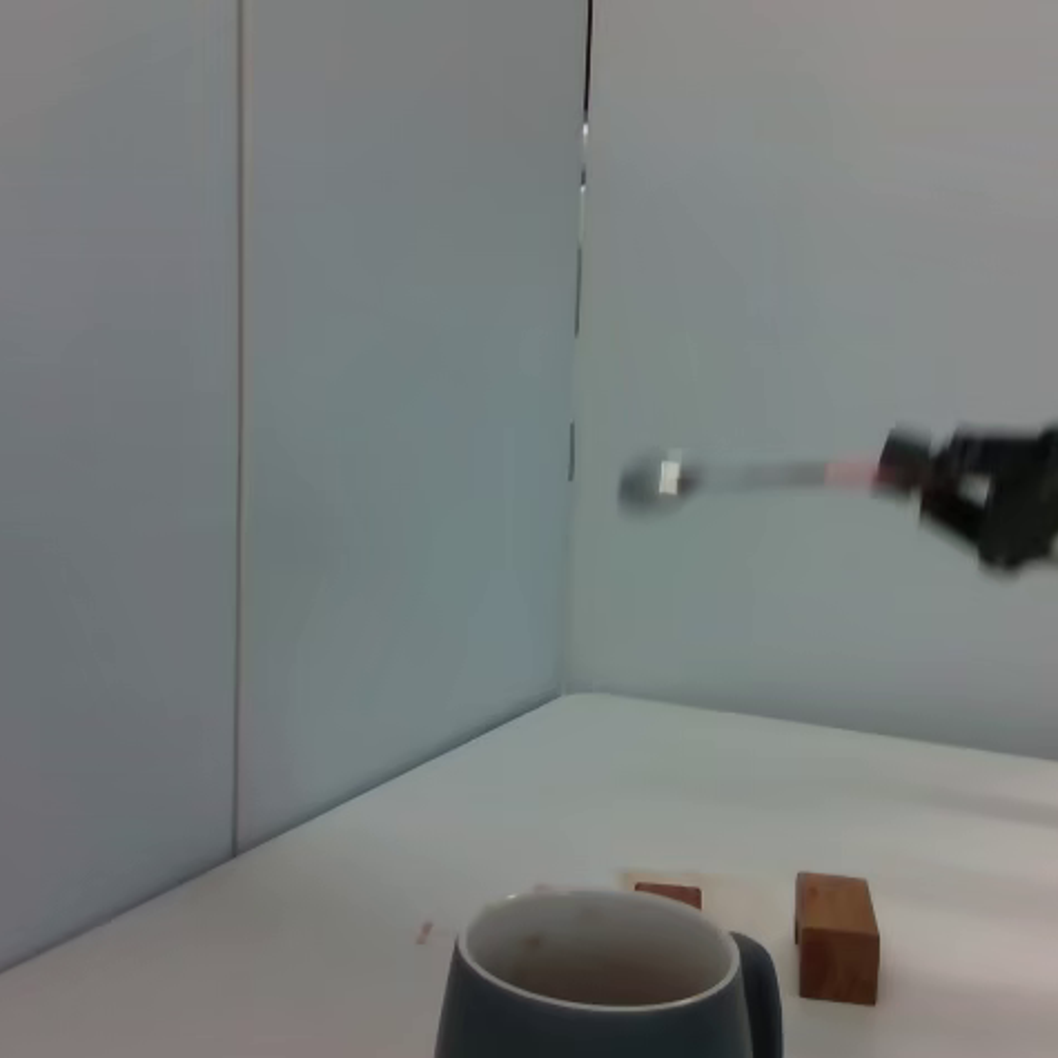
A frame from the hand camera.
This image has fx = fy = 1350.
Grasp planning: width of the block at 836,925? roughly 3 cm
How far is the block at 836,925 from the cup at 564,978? roughly 18 cm
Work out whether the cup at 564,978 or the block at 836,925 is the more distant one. the block
